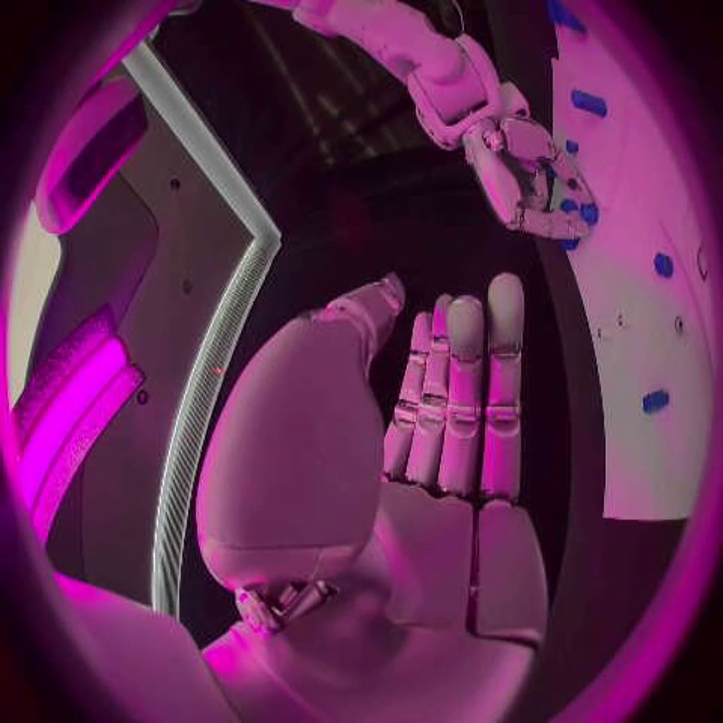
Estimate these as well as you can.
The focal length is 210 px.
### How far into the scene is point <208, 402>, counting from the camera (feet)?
Roughly 4.0 feet.

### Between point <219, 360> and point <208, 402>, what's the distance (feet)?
Roughly 0.9 feet.

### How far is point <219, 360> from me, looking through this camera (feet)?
Roughly 4.2 feet.

